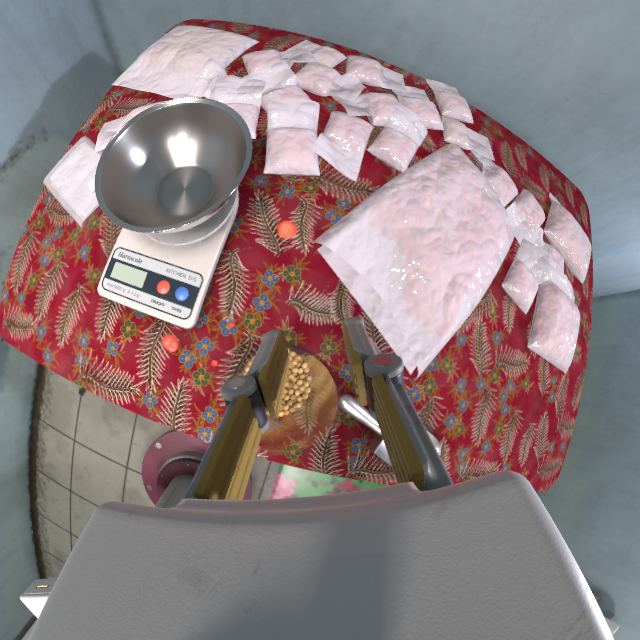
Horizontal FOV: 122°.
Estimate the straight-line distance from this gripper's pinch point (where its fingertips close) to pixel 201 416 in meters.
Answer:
0.292

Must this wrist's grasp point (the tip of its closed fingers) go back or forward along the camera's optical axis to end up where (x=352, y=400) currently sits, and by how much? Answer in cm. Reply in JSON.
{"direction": "forward", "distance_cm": 21.8}

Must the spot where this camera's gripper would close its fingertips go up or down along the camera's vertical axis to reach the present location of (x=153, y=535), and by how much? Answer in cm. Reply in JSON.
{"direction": "down", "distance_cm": 2.1}

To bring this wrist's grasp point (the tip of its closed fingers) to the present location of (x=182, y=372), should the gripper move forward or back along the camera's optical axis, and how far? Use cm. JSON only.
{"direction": "forward", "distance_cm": 21.4}

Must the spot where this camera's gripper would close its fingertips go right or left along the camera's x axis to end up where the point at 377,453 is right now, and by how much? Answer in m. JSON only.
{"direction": "right", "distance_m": 0.085}

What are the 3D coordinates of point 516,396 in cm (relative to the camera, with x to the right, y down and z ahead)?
(38.0, 14.8, 48.2)

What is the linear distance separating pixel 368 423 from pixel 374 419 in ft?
0.035

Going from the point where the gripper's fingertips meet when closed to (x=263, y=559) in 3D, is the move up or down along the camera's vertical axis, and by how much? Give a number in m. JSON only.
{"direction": "down", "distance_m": 0.018}

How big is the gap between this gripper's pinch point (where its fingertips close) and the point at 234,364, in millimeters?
259

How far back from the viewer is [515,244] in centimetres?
51.3

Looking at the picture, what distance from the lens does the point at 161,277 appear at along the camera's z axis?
0.368 meters

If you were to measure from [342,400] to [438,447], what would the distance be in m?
0.198

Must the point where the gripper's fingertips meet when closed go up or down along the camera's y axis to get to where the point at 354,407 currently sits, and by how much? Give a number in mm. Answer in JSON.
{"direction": "down", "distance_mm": 96}

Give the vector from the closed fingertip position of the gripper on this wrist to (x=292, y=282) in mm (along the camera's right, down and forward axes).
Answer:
(-36, -73, 253)

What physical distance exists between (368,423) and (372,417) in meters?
0.010

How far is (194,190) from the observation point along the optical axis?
37.0 cm

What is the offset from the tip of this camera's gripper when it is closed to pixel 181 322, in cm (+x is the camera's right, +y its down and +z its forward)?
(-18.0, -1.7, 19.7)

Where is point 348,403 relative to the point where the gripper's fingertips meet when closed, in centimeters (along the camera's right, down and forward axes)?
(4.0, 9.0, 21.4)

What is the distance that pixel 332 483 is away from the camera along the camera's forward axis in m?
1.177

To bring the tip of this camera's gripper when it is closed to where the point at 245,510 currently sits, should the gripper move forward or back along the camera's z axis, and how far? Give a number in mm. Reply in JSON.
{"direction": "back", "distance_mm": 119}
